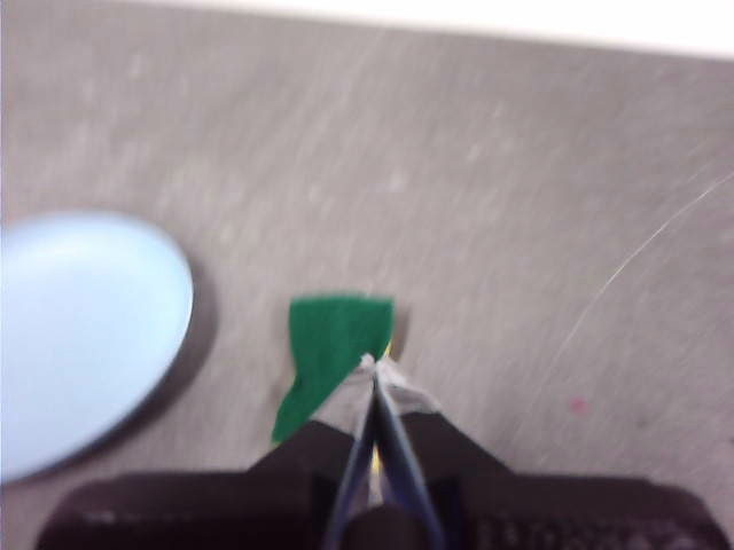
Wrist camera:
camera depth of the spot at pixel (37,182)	460 millimeters.
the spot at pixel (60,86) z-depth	575 millimeters.
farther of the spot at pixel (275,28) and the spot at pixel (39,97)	The spot at pixel (275,28).
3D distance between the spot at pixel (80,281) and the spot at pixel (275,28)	460 millimeters.
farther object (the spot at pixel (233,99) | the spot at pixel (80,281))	The spot at pixel (233,99).
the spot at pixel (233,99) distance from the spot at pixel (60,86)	197 millimeters.
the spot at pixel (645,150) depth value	501 millimeters.
